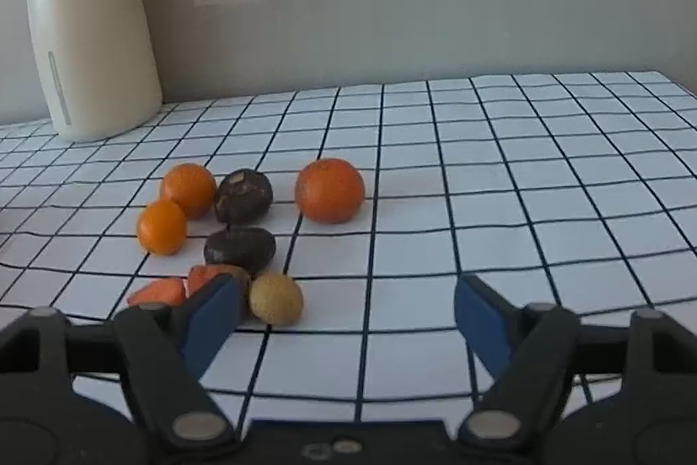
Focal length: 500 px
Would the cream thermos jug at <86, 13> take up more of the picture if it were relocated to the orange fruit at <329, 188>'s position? Yes
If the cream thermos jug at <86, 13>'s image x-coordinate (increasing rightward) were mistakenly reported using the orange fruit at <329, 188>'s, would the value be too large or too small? Too large
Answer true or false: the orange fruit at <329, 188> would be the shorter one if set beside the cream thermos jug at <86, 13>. True
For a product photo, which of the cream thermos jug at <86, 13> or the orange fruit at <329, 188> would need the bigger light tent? The cream thermos jug
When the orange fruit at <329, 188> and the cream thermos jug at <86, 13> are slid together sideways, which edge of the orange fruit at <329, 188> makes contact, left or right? Left
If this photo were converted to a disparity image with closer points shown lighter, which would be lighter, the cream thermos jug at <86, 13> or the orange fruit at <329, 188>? The orange fruit
